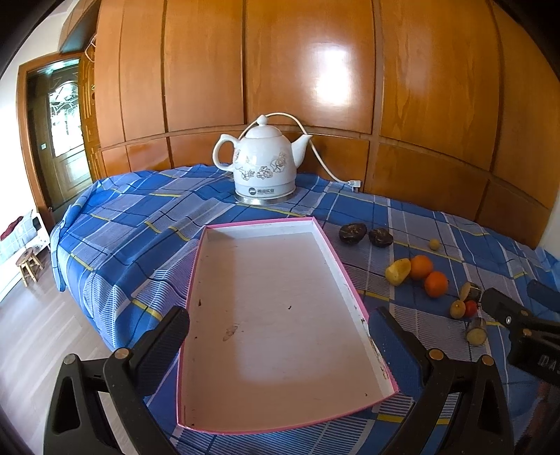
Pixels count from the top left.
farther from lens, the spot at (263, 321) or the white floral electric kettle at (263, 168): white floral electric kettle at (263, 168)
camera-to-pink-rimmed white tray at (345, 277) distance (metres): 0.249
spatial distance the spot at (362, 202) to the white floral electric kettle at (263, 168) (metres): 0.249
